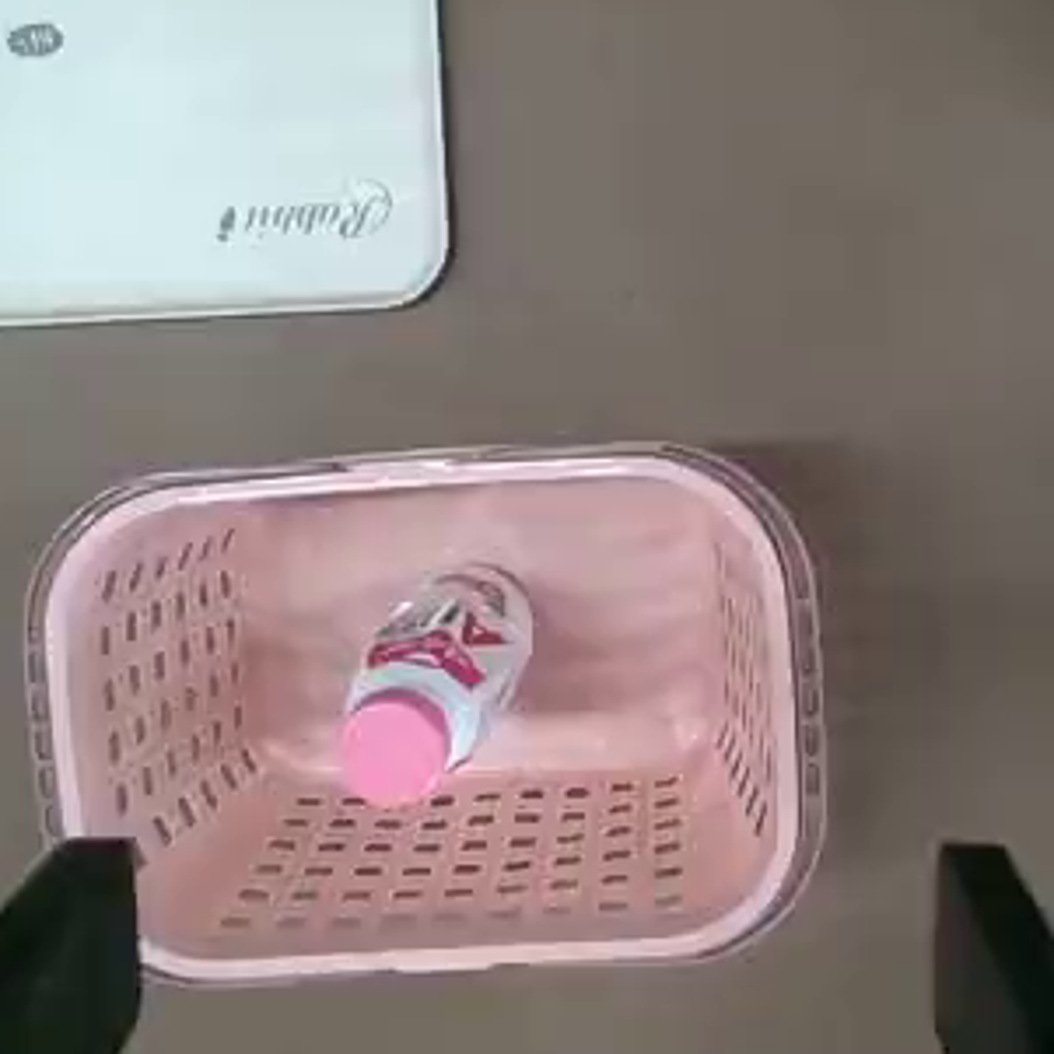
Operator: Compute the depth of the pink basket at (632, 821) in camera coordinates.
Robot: Roughly 622 millimeters
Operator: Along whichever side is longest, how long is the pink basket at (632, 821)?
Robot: Roughly 297 millimeters
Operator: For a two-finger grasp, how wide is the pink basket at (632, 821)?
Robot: Roughly 199 millimeters
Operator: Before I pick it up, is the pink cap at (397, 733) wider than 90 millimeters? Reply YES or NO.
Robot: NO
